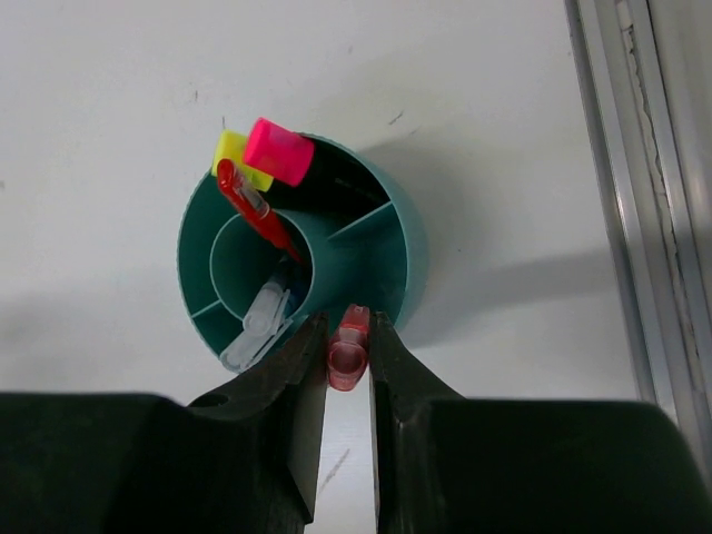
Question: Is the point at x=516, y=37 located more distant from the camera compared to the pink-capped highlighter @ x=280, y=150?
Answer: Yes.

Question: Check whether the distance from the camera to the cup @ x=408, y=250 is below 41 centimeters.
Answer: Yes.

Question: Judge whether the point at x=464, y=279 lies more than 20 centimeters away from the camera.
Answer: Yes.

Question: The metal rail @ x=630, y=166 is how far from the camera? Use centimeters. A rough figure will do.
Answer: 29

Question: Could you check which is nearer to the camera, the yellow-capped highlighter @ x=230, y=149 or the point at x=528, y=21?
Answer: yellow-capped highlighter @ x=230, y=149

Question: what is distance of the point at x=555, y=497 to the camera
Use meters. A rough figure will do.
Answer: 0.03

